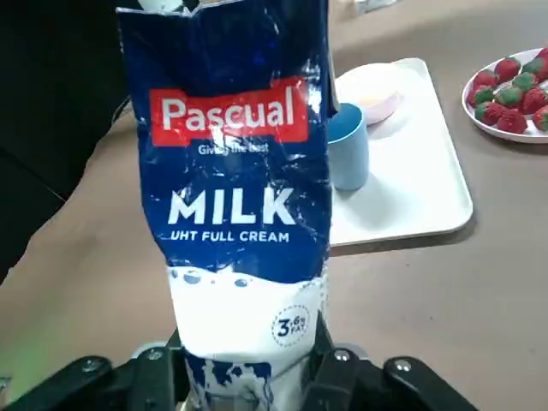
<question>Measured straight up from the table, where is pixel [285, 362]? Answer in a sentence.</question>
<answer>It's 10 inches up.</answer>
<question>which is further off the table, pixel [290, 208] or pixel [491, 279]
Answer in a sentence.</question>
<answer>Pixel [290, 208] is higher.</answer>
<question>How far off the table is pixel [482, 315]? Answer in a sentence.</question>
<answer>It's 0 inches up.</answer>
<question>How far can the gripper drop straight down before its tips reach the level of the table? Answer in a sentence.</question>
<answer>The drop is 9 inches.</answer>
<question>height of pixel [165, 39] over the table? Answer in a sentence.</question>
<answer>It's 13 inches up.</answer>
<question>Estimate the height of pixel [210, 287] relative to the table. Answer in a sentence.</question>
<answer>It's 11 inches up.</answer>
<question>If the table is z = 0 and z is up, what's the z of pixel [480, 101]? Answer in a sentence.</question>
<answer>Its height is 1 inch.</answer>
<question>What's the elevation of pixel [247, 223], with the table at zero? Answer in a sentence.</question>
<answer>It's 11 inches up.</answer>
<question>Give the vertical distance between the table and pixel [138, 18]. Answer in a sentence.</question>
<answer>Its height is 14 inches.</answer>
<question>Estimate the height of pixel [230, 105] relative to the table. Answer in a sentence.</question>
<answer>Its height is 12 inches.</answer>
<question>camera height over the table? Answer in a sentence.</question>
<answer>The camera is at 14 inches.</answer>
